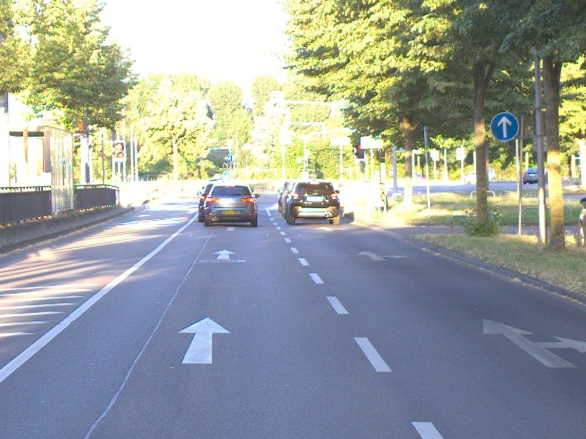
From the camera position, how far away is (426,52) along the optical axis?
40.1 meters

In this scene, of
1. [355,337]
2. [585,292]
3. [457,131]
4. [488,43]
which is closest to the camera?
[355,337]

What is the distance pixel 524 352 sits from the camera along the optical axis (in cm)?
1720

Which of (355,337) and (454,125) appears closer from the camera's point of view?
(355,337)

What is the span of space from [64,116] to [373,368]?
158ft

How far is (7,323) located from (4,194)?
2057 cm

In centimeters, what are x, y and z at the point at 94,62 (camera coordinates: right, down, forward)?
(-559, -439, 5157)

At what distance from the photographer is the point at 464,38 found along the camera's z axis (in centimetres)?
3475

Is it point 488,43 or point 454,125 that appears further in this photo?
point 454,125

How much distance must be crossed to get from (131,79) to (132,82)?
141mm

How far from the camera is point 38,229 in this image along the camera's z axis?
45.6m

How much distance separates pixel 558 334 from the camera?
1904cm

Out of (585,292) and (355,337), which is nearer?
(355,337)

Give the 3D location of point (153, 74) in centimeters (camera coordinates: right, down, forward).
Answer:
(-547, -565, 7176)

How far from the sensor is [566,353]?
56.0 feet

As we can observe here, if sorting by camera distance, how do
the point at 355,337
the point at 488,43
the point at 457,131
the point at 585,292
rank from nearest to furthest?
the point at 355,337
the point at 585,292
the point at 488,43
the point at 457,131

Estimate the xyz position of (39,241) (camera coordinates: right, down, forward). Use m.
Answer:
(-5.89, 0.51, 42.51)

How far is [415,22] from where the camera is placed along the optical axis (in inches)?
1568

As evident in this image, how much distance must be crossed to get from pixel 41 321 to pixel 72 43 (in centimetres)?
3159

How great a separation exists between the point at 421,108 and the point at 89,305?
39728mm

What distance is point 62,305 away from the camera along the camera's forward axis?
2308cm

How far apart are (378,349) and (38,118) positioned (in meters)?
36.1

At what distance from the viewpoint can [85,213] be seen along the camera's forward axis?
58103 mm
